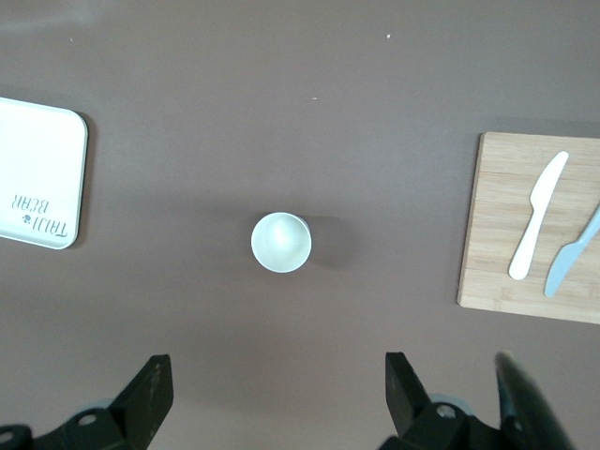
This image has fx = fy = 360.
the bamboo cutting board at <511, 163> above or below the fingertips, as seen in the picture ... above
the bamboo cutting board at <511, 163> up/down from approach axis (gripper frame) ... up by 0.105 m
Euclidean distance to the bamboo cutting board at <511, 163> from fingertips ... 0.440 m
